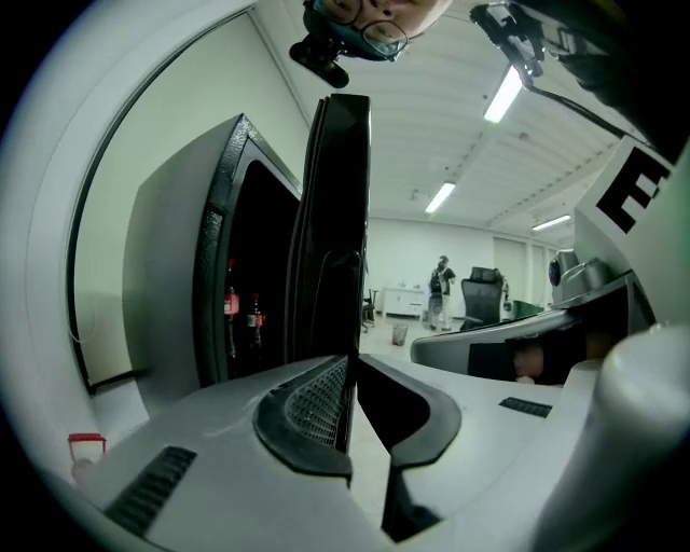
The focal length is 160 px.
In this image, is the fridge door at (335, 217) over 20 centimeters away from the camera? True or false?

false

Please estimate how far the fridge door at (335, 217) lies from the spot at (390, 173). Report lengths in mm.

3269 millimeters or so.

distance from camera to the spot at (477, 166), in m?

About 1.918 meters.

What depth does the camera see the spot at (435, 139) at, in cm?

I'd say 170.8 centimeters.

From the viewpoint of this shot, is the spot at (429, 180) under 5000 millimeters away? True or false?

true

